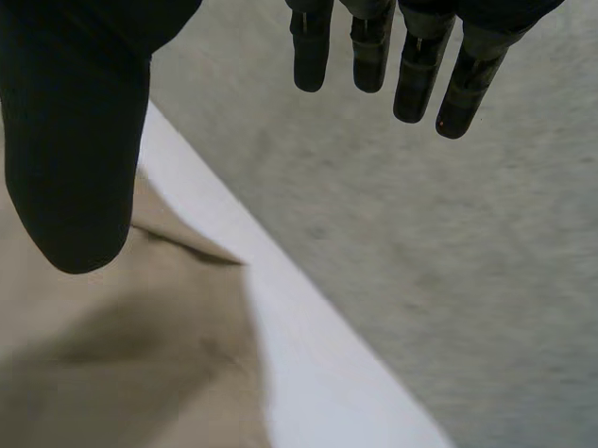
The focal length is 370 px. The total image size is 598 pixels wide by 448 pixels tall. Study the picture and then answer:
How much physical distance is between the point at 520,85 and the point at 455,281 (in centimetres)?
31.1

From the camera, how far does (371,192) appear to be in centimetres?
62.3

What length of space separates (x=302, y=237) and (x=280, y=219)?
0.173 feet

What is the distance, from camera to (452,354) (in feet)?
2.041

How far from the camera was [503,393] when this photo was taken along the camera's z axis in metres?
0.608

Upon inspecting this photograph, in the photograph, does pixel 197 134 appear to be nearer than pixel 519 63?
No

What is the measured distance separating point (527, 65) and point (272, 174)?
1.394ft

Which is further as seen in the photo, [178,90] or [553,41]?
[178,90]

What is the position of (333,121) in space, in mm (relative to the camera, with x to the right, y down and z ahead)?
(57, -173, 625)

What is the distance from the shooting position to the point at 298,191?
25.96 inches

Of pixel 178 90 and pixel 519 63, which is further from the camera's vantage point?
pixel 178 90

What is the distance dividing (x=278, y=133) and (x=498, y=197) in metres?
0.372

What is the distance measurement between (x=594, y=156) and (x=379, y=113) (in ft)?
1.022

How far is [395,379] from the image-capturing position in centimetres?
64.6

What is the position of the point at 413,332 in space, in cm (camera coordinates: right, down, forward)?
(19.5, 18.5, 63.6)

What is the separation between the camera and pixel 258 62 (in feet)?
2.121

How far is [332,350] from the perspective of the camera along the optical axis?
56.6cm

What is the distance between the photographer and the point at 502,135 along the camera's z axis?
0.556 metres

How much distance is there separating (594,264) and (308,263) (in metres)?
0.437

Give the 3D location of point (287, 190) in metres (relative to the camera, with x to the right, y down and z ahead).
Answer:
(-0.020, -0.061, 0.664)

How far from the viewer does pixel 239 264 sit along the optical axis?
543 millimetres
